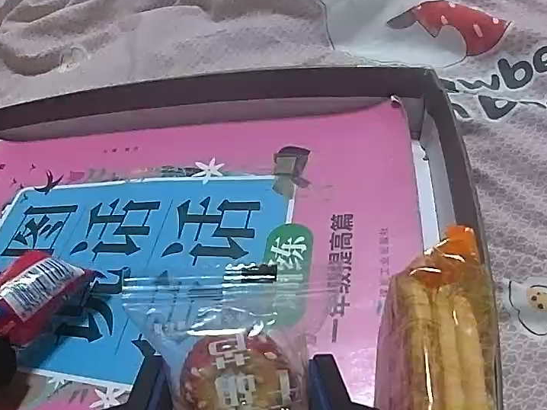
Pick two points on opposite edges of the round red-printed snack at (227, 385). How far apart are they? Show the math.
Physical size ≈ 3.0 cm
Opposite edges: (179, 393), (296, 376)
Size in the image = √((296 − 179)² + (393 − 376)²) = 118 px
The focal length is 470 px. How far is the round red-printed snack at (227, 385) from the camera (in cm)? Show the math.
Distance = focal length × physical size ÷ size in the image = 470 × 3.0 ÷ 118 = 11.9 cm
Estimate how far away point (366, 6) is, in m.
0.289
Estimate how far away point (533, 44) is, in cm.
21.8
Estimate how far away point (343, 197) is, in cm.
20.6
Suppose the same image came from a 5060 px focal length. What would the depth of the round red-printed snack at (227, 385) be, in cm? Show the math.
Distance = focal length × physical size ÷ size in the image = 5060 × 3.0 ÷ 118 = 128.6 cm
